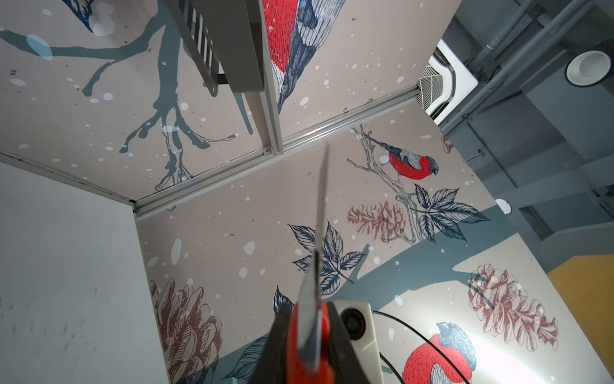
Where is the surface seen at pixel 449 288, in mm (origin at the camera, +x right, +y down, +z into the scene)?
(379, 249, 568)

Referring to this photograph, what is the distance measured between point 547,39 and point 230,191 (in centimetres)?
204.7

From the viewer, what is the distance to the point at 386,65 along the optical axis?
1.976 ft

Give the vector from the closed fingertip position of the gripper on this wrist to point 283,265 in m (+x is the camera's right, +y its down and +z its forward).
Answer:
(-0.059, 0.147, 0.491)

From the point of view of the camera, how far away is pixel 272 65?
0.44 metres

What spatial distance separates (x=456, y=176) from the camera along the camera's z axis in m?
0.66

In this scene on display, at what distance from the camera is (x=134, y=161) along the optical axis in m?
0.49

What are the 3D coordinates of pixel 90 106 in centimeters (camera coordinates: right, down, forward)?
(-35.2, -12.2, 35.0)

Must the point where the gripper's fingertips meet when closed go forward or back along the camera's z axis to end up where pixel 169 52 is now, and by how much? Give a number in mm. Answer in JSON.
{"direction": "forward", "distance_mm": 243}

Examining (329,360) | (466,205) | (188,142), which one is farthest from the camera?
(466,205)

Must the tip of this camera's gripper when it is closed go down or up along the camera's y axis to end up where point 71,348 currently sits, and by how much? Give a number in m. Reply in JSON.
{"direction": "down", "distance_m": 0.164}

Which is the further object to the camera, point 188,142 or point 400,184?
point 400,184

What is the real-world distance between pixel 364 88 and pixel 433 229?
434 millimetres

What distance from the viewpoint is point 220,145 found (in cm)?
57.2

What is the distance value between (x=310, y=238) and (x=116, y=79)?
19.80 inches

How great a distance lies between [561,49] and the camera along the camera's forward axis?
1395 mm

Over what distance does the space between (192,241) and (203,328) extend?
211 millimetres

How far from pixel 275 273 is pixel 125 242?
0.35 m

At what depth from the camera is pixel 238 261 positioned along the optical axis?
58.9cm

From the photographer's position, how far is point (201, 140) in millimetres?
528

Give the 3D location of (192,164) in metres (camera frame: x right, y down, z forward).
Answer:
(-0.309, -0.058, 0.586)

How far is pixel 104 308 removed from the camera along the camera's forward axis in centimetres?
37.7

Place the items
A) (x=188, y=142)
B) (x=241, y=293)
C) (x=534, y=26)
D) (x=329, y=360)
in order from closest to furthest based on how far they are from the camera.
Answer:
(x=329, y=360)
(x=188, y=142)
(x=241, y=293)
(x=534, y=26)

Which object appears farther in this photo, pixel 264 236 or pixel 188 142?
pixel 264 236

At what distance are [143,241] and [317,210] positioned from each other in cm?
49.7

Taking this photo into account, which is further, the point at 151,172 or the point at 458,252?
the point at 458,252

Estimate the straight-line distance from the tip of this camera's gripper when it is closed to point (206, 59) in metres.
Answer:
0.25
